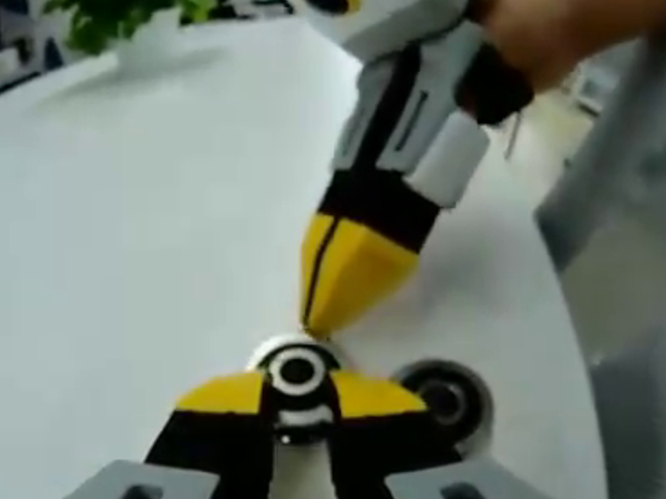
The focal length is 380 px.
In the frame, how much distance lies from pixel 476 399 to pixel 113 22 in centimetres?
75.8

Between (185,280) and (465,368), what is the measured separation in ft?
0.476

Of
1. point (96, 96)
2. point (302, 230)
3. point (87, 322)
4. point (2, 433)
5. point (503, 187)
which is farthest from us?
point (96, 96)

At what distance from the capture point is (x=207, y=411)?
0.087 m

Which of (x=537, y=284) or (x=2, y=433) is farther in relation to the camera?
(x=537, y=284)

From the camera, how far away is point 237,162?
12.06 inches

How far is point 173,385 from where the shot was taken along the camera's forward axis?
0.145m

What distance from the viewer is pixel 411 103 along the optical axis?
13.8 centimetres

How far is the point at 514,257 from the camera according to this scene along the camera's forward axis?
211 millimetres

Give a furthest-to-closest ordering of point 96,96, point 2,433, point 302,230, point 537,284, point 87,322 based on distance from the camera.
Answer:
point 96,96 → point 302,230 → point 537,284 → point 87,322 → point 2,433

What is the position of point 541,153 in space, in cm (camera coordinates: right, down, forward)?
(133.8, -55.6, 211.4)

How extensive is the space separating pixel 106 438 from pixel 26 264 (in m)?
0.150

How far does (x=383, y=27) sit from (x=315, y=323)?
121 millimetres

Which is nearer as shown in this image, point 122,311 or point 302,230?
point 122,311

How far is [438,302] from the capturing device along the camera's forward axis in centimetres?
18.7

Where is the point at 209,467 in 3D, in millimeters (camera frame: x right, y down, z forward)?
(-24, 46, 67)

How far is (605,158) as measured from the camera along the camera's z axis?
0.197 meters

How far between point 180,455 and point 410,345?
0.117 metres

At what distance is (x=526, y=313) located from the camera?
0.178 meters

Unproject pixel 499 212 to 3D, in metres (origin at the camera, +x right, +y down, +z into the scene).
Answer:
(0.117, -0.022, 0.248)

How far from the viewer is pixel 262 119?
389 millimetres

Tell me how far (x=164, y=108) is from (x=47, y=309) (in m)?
0.354

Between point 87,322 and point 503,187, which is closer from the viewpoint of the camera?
point 87,322
